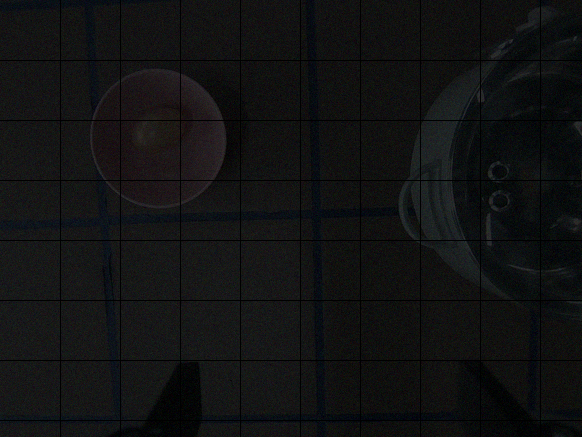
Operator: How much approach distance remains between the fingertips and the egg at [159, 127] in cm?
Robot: 29.2
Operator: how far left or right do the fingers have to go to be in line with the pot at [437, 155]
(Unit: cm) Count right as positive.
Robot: 10.6
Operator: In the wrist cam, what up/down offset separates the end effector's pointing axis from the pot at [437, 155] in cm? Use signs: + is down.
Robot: -9.1
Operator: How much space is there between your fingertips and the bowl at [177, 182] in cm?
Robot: 34.0
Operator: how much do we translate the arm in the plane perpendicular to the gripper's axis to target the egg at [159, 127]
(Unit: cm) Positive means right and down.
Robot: -15.2, -12.3
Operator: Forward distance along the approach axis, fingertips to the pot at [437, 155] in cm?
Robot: 19.7
